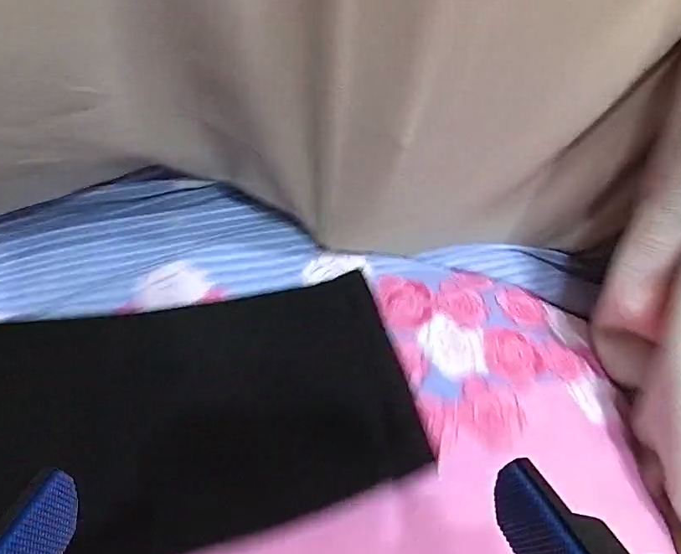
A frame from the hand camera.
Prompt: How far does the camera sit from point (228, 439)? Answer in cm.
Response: 21.6cm.

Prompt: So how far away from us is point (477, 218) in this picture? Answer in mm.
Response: 315mm.

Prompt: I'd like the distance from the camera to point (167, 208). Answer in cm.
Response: 30.9cm.

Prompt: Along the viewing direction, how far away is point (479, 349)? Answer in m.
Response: 0.281m.

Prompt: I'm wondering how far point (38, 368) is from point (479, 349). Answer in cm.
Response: 23.4cm.

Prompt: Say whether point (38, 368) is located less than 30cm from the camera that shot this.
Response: Yes.

